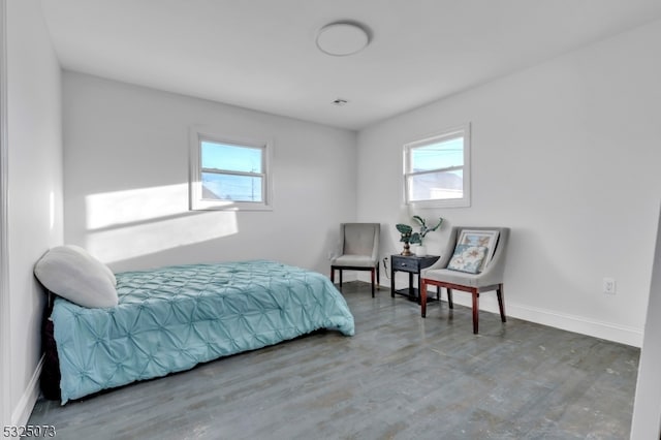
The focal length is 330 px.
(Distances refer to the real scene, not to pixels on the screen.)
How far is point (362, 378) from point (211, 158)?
9.94 ft

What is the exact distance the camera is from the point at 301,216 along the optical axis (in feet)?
15.1

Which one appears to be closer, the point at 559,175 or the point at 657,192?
the point at 657,192

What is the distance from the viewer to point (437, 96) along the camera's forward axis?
12.4ft

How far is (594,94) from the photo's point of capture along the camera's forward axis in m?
2.69

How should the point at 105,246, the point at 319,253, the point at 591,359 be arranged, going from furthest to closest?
1. the point at 319,253
2. the point at 105,246
3. the point at 591,359

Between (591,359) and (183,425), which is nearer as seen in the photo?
(183,425)

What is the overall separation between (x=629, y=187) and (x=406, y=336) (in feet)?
6.69

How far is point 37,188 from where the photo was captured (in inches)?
78.4

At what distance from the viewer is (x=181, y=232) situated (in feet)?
12.1

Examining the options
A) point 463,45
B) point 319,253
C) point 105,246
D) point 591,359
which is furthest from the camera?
point 319,253

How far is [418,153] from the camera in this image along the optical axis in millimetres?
4312

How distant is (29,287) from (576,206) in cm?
384

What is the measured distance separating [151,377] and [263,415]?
84cm

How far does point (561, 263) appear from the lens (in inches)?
114

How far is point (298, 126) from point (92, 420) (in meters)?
3.83

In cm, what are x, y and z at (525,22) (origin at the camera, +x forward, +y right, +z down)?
(236, 138, -140)

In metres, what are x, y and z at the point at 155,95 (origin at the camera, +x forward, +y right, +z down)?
(3.54, -1.86, -1.32)

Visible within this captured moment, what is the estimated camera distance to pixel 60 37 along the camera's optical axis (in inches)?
101

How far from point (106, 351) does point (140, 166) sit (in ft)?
7.02

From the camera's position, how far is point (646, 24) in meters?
2.43

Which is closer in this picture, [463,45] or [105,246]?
[463,45]

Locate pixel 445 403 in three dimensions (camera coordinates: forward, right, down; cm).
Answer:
(176, 61, 97)
